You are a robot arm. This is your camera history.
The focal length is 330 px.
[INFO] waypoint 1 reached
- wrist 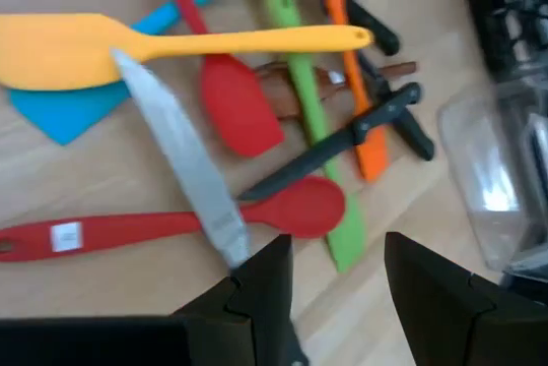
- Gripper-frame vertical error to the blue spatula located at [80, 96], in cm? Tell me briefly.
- 4.2 cm up.
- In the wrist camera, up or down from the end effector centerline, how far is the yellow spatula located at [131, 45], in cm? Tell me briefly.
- A correction of 6.6 cm up.
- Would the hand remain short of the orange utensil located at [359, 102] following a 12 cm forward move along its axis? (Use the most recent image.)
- Yes
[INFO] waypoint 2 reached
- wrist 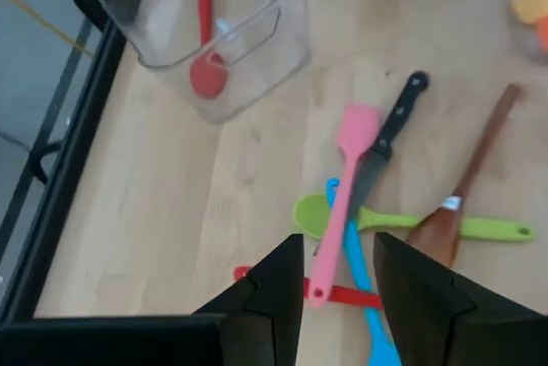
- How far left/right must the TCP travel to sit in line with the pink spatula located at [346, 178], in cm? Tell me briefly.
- Approximately 2.5 cm to the right.
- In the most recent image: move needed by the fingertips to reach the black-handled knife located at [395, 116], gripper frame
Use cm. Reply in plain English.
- 7.3 cm to the right, 1.2 cm up and 21.6 cm forward, relative to the hand.
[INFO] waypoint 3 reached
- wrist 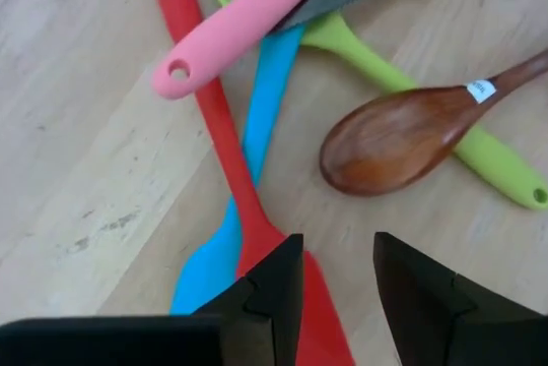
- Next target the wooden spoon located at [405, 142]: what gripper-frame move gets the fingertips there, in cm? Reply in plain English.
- Estimate: 3.1 cm to the right, 2.5 cm up and 3.9 cm forward.
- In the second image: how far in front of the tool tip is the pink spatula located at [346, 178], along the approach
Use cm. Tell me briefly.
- Something like 17.7 cm.
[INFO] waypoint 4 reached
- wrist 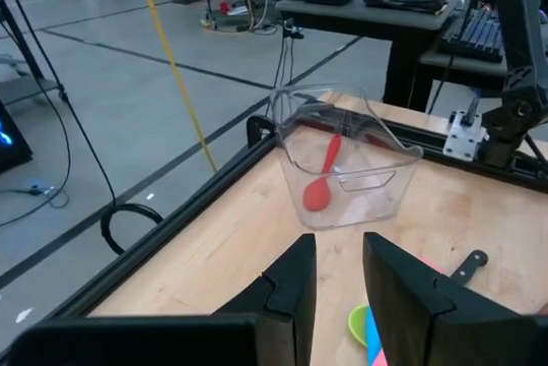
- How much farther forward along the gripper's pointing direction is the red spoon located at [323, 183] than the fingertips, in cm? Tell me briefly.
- 27.7 cm ahead.
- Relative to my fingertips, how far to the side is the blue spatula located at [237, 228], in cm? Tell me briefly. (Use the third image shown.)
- 4.1 cm to the left or so.
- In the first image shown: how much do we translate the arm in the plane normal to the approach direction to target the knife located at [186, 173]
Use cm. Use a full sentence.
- The offset is 7.6 cm to the left and 0.0 cm up.
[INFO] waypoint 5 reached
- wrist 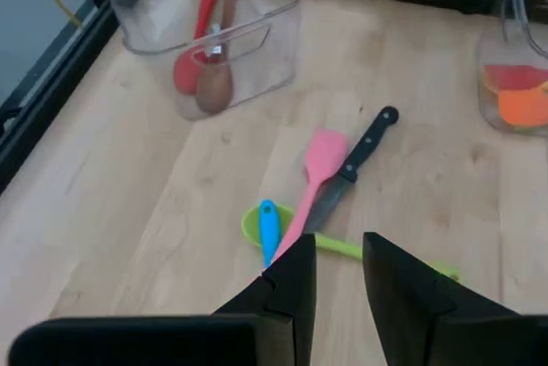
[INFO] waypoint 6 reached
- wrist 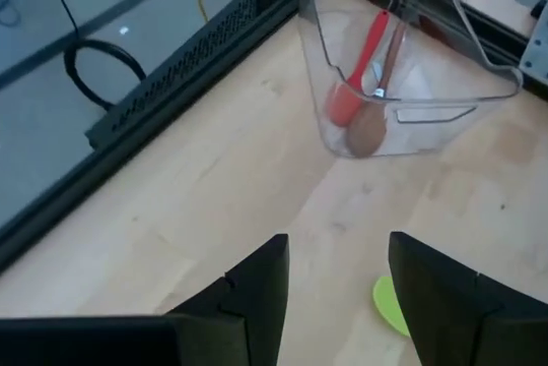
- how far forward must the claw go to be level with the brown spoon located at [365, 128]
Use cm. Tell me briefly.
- The brown spoon located at [365, 128]: 23.0 cm.
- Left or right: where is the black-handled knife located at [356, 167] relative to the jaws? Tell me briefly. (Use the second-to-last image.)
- Confirmed: right.
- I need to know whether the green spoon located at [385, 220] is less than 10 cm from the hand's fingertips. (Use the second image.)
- No
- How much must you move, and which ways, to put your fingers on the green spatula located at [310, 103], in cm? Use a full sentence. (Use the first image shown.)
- It's 0.8 cm to the left, 3.2 cm up and 13.3 cm forward.
